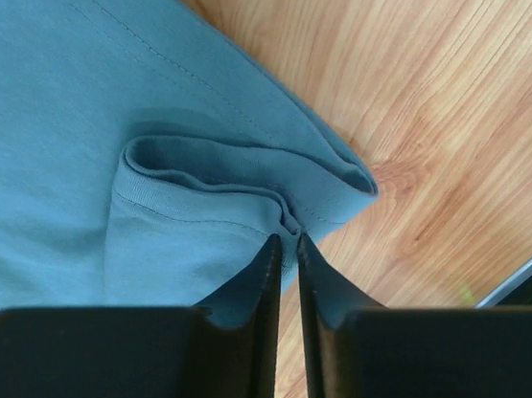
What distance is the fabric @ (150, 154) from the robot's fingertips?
Around 0.064 m
